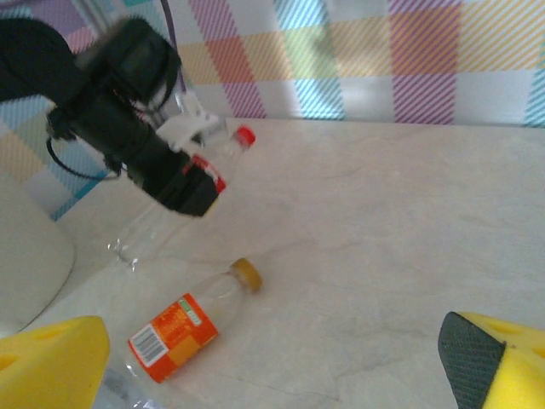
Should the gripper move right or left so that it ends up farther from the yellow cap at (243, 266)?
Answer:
Right
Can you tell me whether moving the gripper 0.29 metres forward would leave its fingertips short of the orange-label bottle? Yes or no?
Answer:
No
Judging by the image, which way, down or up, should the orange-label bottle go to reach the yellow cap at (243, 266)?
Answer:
Up
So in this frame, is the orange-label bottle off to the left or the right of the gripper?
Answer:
Left
